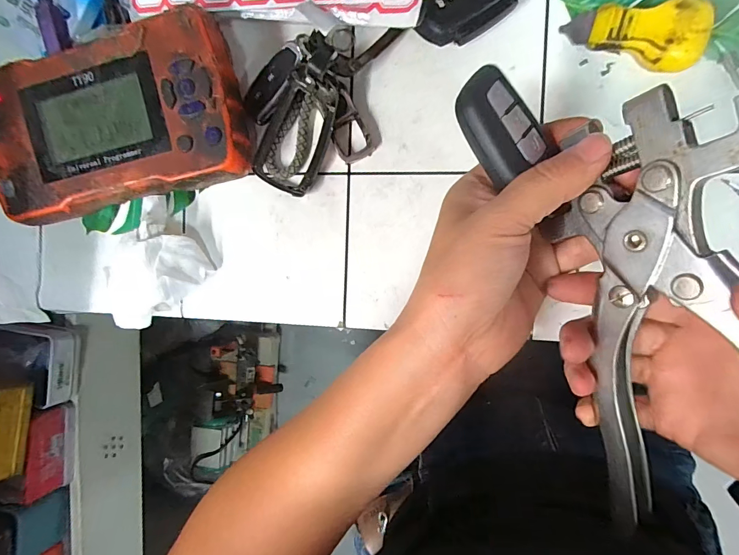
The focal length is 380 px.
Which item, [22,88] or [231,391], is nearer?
[22,88]

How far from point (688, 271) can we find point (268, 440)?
0.209 m

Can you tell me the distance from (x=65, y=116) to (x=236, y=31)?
12.3 cm

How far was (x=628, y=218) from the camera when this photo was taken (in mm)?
149

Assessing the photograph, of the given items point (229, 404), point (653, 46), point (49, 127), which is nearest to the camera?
point (653, 46)

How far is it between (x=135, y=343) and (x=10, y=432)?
0.528 ft

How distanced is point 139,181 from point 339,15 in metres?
0.160

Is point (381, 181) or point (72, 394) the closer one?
point (381, 181)

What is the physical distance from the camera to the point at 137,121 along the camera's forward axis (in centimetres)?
23.7

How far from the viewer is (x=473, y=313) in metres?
0.152

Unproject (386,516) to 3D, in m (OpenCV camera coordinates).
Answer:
(0.015, 0.203, 0.320)

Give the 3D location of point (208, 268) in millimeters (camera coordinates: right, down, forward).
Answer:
(-112, -6, 265)

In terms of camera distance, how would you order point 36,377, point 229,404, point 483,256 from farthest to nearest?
point 229,404, point 36,377, point 483,256

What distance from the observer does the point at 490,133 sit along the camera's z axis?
0.534 ft

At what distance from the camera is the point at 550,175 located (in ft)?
0.496

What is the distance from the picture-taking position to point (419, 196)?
0.809 ft

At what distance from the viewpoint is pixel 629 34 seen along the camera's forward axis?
0.216 metres

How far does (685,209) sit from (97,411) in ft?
1.977

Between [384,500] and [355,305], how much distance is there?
19.3 centimetres

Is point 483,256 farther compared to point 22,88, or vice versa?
point 22,88

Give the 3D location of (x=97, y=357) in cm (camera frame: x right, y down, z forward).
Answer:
(-34.0, 10.1, 47.6)

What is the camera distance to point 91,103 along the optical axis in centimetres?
24.0

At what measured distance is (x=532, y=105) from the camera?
0.774ft
